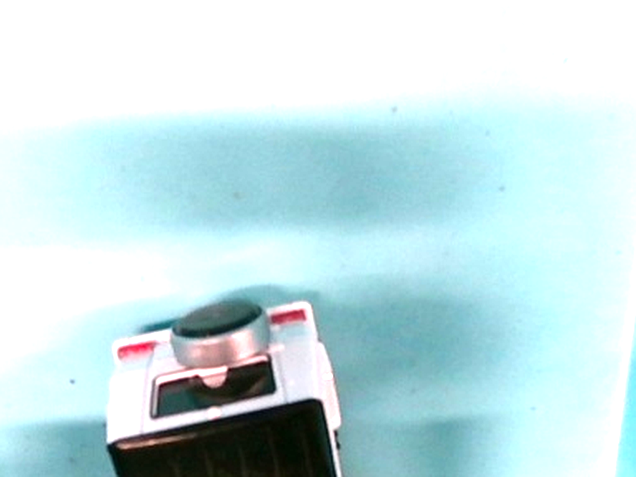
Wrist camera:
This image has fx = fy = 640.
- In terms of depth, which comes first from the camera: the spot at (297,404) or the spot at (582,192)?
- The spot at (297,404).
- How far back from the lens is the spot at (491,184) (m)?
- Approximately 0.171 meters.
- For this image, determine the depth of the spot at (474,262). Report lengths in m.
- Approximately 0.176 meters.
